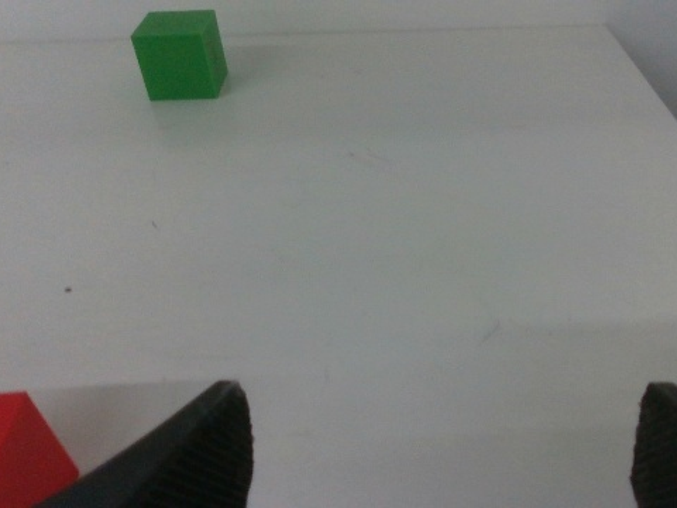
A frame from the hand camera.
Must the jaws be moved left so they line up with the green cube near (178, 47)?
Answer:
yes
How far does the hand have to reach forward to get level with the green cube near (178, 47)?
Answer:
approximately 14.7 inches
